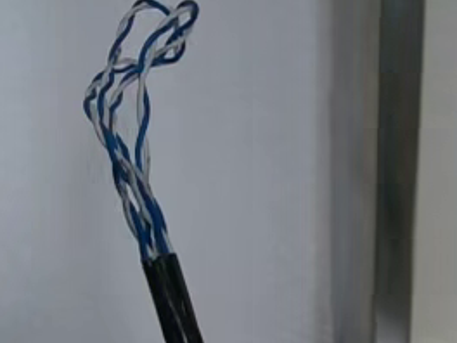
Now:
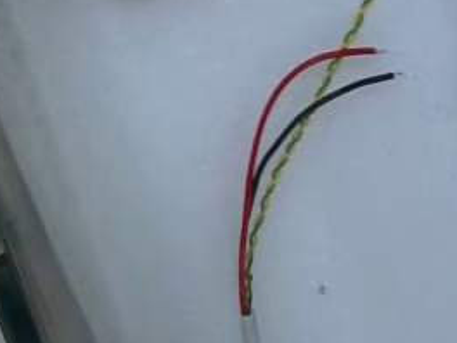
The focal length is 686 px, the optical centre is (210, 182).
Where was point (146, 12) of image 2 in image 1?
out of view
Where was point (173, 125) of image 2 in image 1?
out of view
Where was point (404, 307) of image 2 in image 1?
out of view
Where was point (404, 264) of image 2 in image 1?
out of view
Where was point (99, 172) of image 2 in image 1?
out of view
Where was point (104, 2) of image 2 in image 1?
out of view
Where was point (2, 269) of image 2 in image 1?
out of view
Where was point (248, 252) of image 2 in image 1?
out of view
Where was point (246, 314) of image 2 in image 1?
out of view
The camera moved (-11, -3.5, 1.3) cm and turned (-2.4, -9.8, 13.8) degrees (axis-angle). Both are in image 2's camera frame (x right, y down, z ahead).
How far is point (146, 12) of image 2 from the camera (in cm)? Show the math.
Match in image 1: out of view, so can't triangulate
Estimated depth ~ 19.5 cm
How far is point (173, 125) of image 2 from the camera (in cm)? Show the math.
Match in image 1: out of view, so can't triangulate
Estimated depth ~ 20.3 cm
